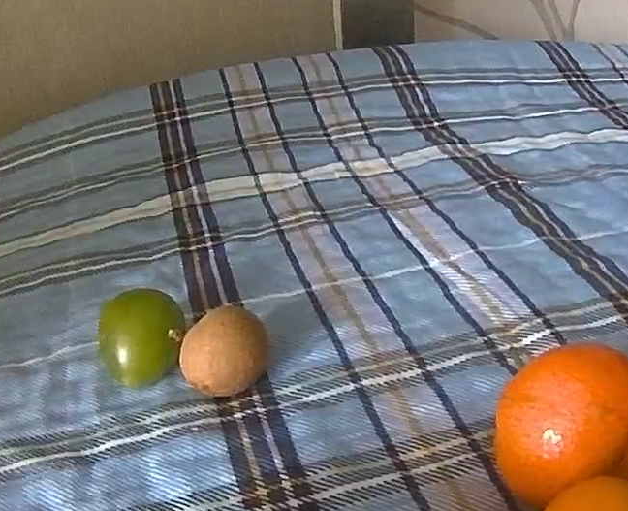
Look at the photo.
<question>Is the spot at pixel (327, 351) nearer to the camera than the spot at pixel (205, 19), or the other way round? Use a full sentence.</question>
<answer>Between the spot at pixel (205, 19) and the spot at pixel (327, 351), the one more in the foreground is the spot at pixel (327, 351).</answer>
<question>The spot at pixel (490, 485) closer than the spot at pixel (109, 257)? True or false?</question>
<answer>True.</answer>
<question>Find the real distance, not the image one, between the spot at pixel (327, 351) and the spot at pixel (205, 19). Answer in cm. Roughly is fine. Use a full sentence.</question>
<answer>The actual distance between the spot at pixel (327, 351) and the spot at pixel (205, 19) is close to 34 cm.</answer>
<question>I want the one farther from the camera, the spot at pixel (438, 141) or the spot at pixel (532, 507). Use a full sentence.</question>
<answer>Of the spot at pixel (438, 141) and the spot at pixel (532, 507), the one sitting further away is the spot at pixel (438, 141).</answer>
